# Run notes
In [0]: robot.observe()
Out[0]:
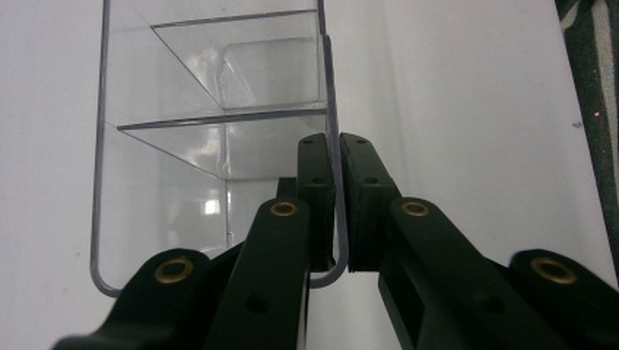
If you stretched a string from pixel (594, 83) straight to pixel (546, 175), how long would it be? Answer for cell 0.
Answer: approx. 6.0 centimeters
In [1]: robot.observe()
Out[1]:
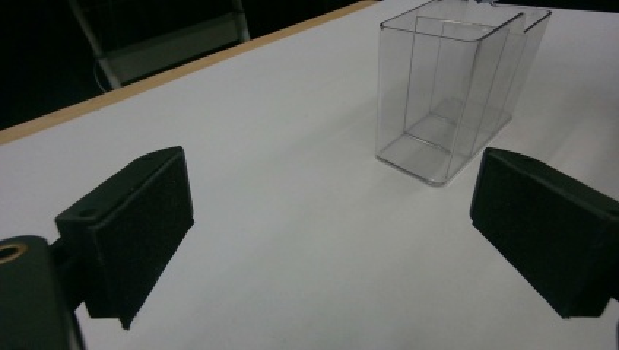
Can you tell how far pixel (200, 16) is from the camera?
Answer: approx. 183.2 centimeters
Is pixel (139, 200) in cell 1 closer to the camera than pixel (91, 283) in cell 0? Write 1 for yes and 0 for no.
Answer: 1
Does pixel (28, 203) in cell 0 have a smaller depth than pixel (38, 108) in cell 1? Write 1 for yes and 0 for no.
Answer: 1
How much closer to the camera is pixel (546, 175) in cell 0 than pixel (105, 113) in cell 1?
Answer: 20.9 centimeters
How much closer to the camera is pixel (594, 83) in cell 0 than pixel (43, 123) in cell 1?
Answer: 23.7 centimeters
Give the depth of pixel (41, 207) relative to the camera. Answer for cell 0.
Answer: approx. 18.9 centimeters
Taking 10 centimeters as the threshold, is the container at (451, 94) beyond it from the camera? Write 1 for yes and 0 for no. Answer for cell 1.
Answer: 1
